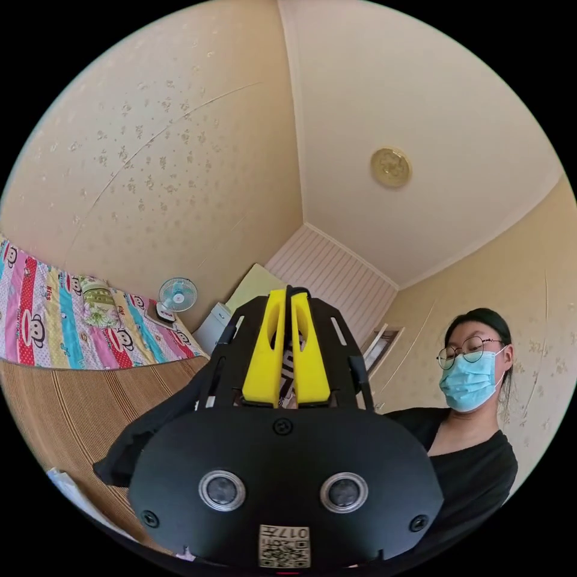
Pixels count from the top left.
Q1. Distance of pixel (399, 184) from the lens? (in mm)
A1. ~1281 millimeters

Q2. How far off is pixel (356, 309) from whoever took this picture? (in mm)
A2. ~2785 millimeters

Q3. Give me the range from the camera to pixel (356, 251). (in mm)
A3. ~2903 millimeters

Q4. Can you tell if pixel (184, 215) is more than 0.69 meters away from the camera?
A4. Yes

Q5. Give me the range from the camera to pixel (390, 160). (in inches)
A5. ~44.2 inches

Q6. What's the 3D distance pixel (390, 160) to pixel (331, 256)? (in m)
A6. ~2.005 meters

